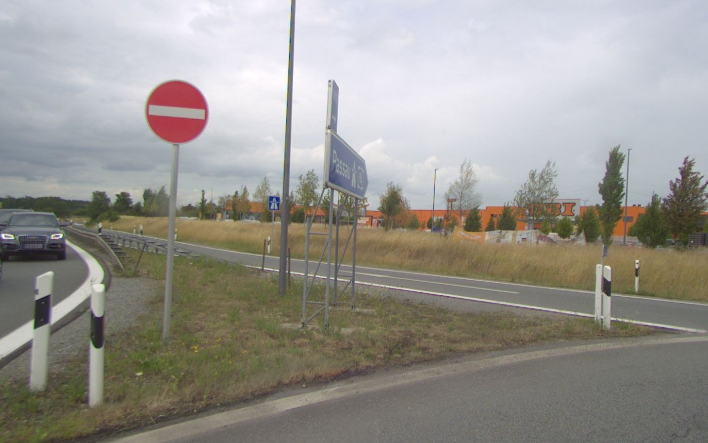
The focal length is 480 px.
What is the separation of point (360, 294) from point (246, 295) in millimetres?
2456

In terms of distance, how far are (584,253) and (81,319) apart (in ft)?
75.6

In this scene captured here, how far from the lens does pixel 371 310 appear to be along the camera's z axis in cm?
872

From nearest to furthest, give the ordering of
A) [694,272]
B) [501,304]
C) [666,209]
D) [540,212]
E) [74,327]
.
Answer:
[74,327] < [501,304] < [694,272] < [666,209] < [540,212]

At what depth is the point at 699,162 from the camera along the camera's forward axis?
3126 cm

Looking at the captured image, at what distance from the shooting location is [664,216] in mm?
39385

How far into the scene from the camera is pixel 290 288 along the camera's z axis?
10.8 m

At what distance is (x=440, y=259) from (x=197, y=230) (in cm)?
3479

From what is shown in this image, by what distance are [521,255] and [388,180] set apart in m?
33.5

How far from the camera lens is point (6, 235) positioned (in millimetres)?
16274

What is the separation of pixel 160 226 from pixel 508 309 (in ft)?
230

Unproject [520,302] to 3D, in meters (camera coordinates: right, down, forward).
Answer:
(3.59, 1.69, 10.21)

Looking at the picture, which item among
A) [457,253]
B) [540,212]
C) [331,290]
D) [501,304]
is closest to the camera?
[501,304]

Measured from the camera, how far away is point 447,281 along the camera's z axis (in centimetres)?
1440

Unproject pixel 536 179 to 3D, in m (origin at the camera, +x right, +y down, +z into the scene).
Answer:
(14.17, -3.06, 36.97)

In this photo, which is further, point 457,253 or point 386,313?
point 457,253

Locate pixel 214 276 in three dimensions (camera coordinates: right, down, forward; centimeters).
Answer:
(-357, 136, 1241)

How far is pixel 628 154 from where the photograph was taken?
29958mm

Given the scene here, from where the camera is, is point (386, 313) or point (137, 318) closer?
point (137, 318)

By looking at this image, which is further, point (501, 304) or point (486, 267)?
point (486, 267)

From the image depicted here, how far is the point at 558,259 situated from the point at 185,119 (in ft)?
64.6

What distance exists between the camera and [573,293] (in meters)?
12.8

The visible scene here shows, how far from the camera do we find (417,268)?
1998 centimetres
